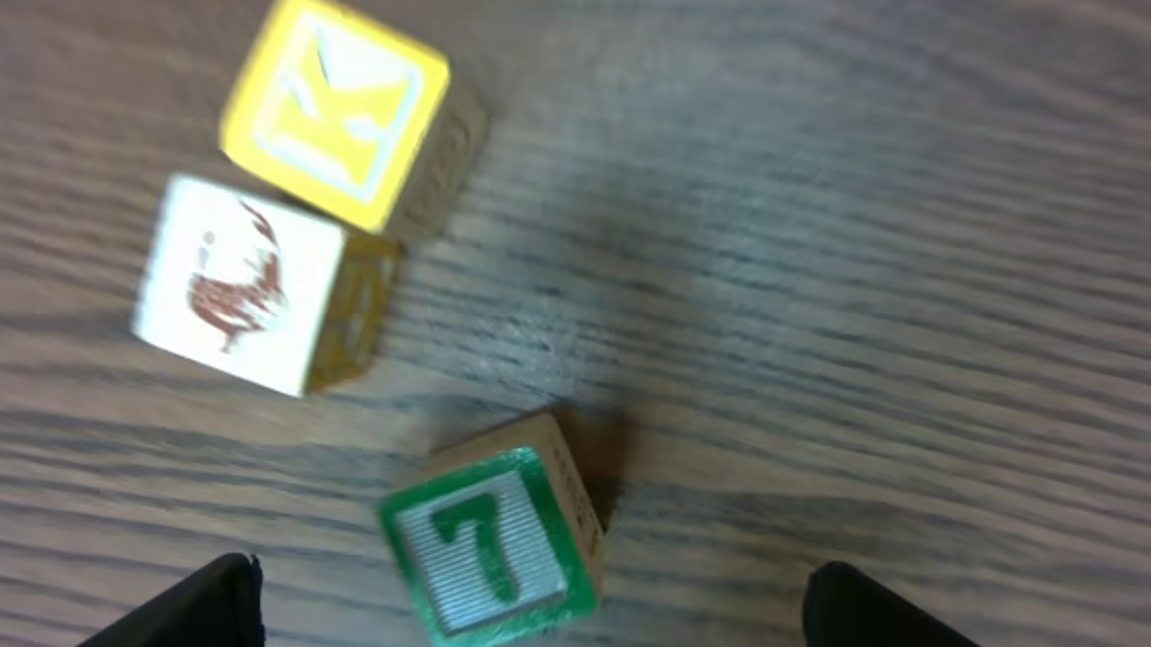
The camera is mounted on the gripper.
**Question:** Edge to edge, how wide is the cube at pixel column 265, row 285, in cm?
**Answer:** Just about 4.1 centimetres.

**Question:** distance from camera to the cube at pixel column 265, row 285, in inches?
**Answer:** 4.3 inches, roughly.

